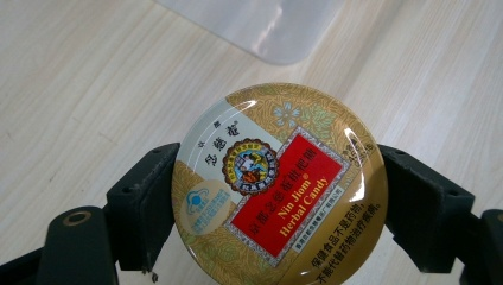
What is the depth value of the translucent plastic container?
About 217 mm
